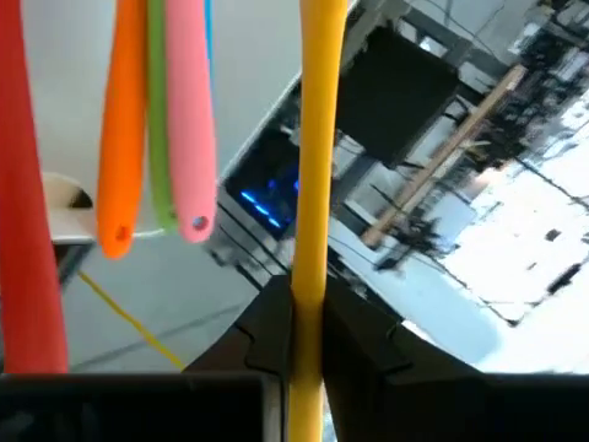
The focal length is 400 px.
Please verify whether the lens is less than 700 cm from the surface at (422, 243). Yes.
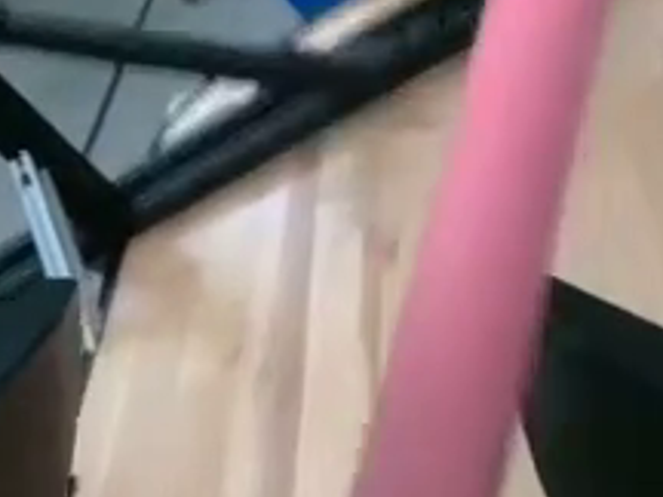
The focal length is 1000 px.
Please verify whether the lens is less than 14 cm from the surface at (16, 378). Yes.
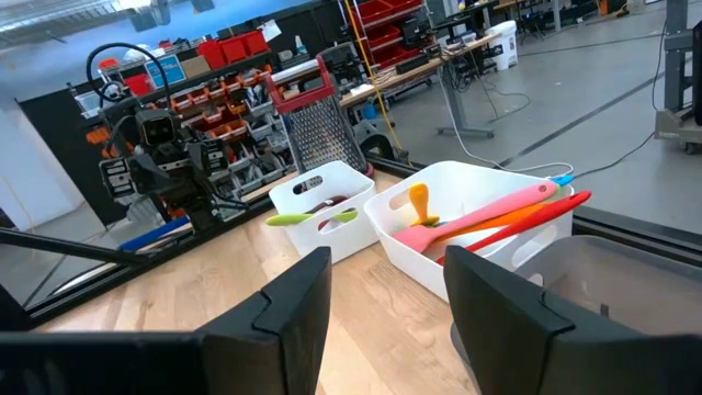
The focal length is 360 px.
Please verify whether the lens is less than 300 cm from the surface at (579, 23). No.
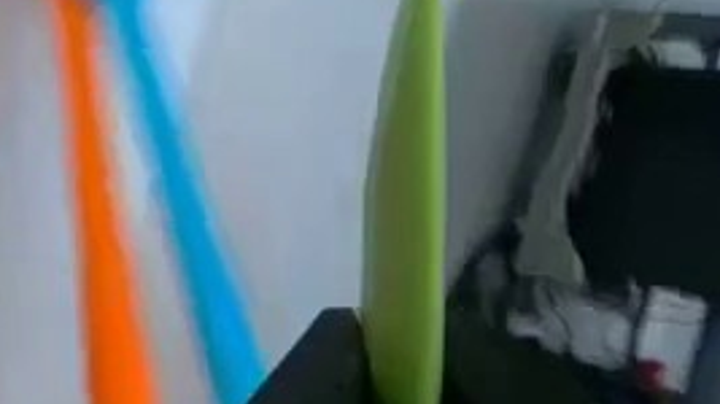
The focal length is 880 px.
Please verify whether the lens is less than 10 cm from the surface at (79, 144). No.
